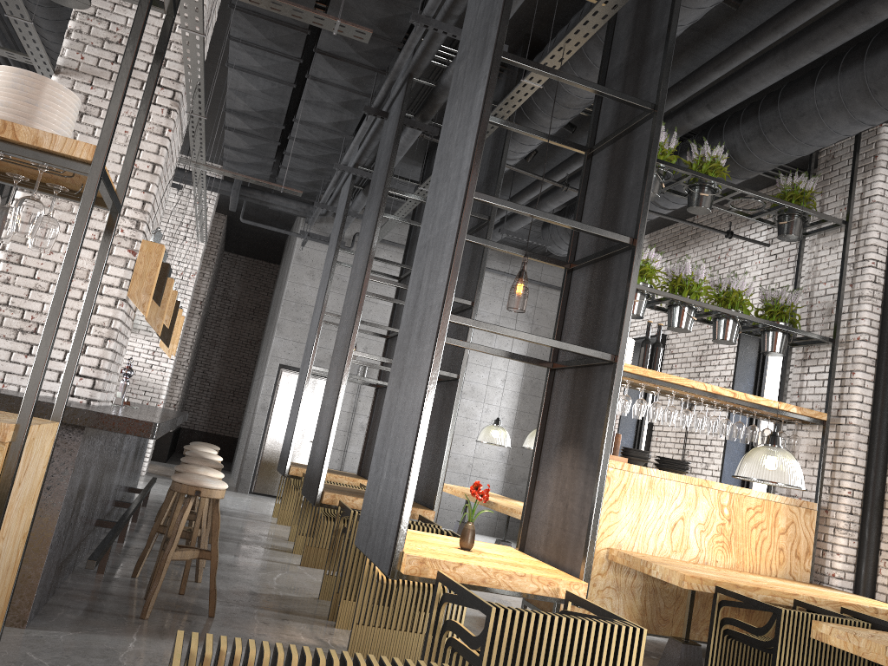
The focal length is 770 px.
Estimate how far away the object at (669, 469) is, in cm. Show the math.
Edges: (654, 467), (689, 468)
Real size ~ 30.4 cm
Apparent size = sqrt((689 - 654)**2 + (468 - 467)**2) = 35 px
Distance = focal length * real size / apparent size = 770 * 30.4 / 35 = 668.8 cm
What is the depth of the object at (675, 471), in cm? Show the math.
Edges: (655, 469), (689, 471)
Real size ~ 29.0 cm
Apparent size = sqrt((689 - 655)**2 + (471 - 469)**2) = 34 px
Distance = focal length * real size / apparent size = 770 * 29.0 / 34 = 656.8 cm
